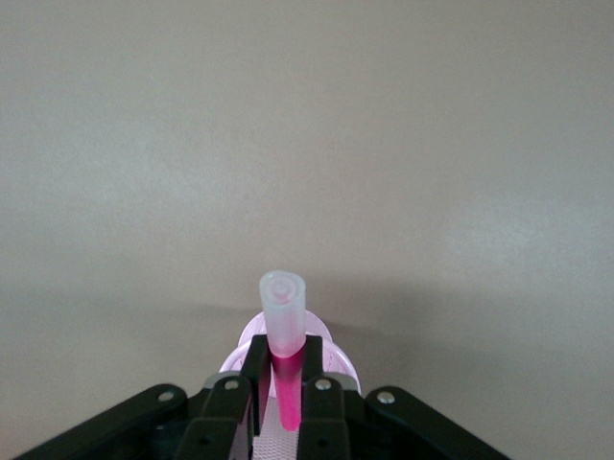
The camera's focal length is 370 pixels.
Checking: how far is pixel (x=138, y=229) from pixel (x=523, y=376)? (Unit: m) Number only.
0.362

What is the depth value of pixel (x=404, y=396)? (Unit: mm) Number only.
112

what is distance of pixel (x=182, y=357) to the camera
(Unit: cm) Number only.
31.3

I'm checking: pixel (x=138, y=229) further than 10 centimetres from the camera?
Yes.

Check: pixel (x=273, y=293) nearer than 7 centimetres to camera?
No.

